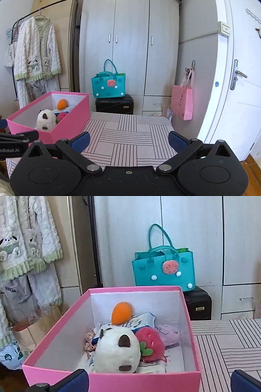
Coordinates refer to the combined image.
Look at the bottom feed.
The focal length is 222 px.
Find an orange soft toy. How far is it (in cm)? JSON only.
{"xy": [121, 312], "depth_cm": 46.2}
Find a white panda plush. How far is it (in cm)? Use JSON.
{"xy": [116, 354], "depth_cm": 30.2}
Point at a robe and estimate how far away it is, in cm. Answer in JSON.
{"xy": [10, 226], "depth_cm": 77.5}
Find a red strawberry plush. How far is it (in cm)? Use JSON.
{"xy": [152, 345], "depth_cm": 36.3}
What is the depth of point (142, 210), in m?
1.08
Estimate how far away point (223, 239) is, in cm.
118.5
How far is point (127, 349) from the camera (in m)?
0.31
